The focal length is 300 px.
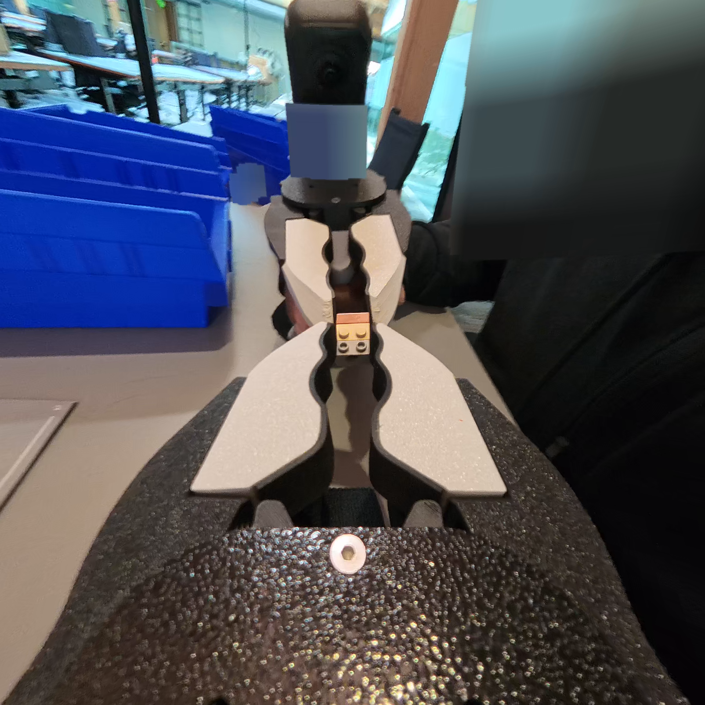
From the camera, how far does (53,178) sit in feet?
0.989

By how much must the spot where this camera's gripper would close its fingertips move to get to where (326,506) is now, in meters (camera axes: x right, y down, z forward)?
(-0.014, 0.099, 0.026)

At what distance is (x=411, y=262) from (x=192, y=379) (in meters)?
0.241

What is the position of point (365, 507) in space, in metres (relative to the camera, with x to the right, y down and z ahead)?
(0.007, 0.091, 0.173)

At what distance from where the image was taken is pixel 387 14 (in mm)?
4660

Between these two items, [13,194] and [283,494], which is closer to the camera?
[283,494]

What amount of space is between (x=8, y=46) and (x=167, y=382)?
3.196 metres

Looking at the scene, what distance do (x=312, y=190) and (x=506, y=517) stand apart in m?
0.209

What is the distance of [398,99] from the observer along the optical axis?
1311 millimetres

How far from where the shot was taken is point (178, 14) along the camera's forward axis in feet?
15.213

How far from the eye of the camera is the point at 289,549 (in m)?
0.049

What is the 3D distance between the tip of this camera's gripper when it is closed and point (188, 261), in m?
0.144

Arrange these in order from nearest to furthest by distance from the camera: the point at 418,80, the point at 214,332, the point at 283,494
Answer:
the point at 283,494 < the point at 214,332 < the point at 418,80

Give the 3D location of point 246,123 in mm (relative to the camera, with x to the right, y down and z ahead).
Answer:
(-232, -503, 649)

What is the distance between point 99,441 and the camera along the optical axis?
0.560 feet

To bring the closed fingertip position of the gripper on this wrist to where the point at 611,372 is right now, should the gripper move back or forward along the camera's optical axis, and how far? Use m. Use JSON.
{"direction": "forward", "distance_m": 0.050}

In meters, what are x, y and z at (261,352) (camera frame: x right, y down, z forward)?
(-0.078, 0.000, 0.253)

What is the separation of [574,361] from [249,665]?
0.253 m

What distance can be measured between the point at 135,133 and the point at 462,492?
43.4 centimetres

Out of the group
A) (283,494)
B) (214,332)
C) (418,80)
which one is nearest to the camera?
(283,494)

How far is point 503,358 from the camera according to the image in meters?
0.291

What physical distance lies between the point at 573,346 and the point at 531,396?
55 millimetres

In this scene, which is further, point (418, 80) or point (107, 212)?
point (418, 80)

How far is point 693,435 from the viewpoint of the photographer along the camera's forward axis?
15.0 centimetres

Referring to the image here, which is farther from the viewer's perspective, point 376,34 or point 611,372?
point 376,34

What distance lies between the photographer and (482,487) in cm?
6.3

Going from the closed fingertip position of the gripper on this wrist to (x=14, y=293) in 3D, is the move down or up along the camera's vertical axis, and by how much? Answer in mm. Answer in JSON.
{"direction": "up", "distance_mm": 28}
